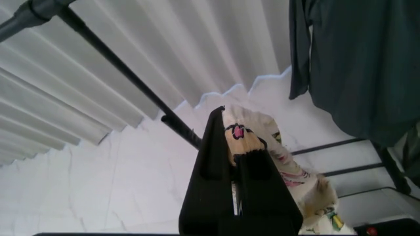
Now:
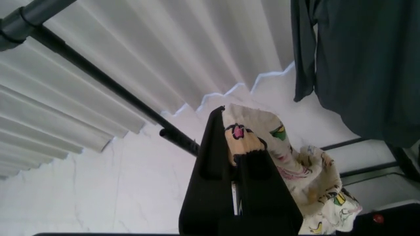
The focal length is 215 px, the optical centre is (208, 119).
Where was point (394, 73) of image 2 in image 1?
[378, 71]
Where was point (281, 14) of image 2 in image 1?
[280, 18]
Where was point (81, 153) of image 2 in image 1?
[78, 144]
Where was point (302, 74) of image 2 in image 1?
[297, 72]
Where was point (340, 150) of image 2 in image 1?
[331, 151]
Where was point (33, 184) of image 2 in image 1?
[28, 174]
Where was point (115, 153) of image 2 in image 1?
[113, 146]
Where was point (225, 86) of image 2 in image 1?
[224, 85]
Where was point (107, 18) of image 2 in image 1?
[116, 12]
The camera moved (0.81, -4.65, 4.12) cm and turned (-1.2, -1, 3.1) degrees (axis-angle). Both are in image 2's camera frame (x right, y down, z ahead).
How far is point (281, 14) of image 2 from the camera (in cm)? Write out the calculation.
In image 1: (280, 18)
Lens distortion: small
With the camera's turn undone = (280, 18) rotated by (1.2, 1, -3.1) degrees = (279, 8)
Shift in y = 8 - 14 = -6 px, too small to triangulate
Depth by eye: about 102.1 cm
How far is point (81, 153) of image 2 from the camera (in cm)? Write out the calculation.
In image 1: (78, 144)
Lens distortion: small
With the camera's turn undone = (78, 144) rotated by (1.2, 1, -3.1) degrees = (85, 146)
Shift in y = 146 - 153 = -7 px, too small to triangulate
Depth by eye: about 185.5 cm
